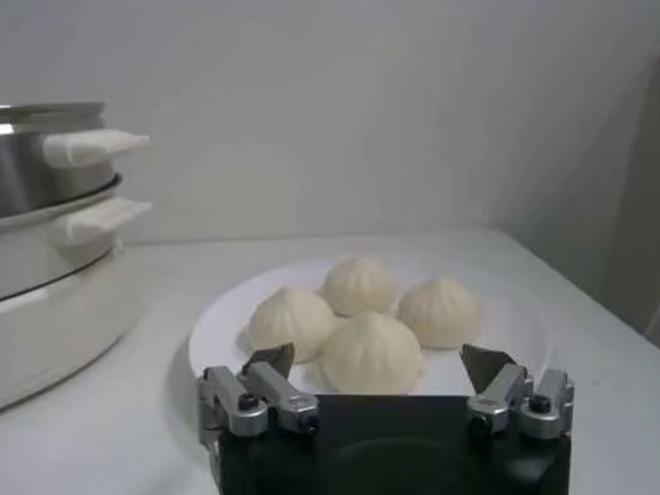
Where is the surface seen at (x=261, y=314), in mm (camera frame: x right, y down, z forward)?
(-60, 59, 396)

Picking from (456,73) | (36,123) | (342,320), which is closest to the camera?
(36,123)

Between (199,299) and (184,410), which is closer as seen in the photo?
(184,410)

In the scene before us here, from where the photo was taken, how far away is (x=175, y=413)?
344mm

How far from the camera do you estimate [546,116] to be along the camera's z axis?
2.354 ft

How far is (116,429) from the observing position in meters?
0.330

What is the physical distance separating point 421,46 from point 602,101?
334mm

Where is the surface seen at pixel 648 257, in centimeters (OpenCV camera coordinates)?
(63.9, 2.0, 83.6)

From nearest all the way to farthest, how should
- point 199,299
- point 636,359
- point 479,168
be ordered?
point 636,359
point 199,299
point 479,168

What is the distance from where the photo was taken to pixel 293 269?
1.734 ft

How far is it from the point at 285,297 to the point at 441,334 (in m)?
0.141

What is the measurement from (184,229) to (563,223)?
0.675 metres

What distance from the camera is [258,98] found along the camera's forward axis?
0.673 m

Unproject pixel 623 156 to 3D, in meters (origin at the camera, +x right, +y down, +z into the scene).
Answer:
(0.528, -0.163, 0.756)

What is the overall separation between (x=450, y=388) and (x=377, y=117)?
474 mm

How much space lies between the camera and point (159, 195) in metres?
0.713

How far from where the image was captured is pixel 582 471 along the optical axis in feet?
0.868

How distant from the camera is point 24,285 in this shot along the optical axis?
1.130 ft

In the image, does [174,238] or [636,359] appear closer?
[636,359]

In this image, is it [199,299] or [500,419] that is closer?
[500,419]

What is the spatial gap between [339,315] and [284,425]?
32.5 centimetres

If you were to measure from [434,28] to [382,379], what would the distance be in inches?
22.02

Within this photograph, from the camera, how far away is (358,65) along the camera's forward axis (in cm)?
66.6
